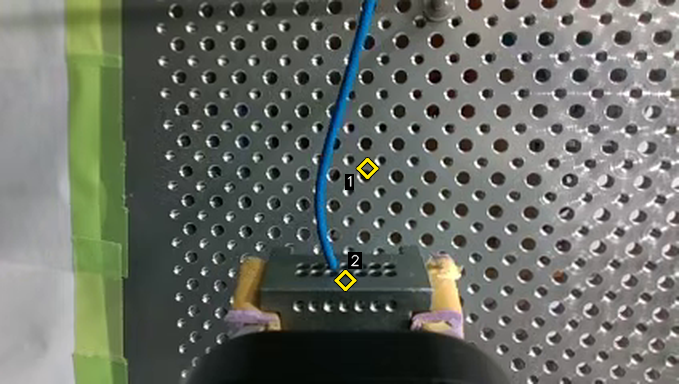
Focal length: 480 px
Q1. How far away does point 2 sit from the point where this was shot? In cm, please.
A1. 10.9cm

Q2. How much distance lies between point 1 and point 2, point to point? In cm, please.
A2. 19.3cm

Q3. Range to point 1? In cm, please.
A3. 29.8cm

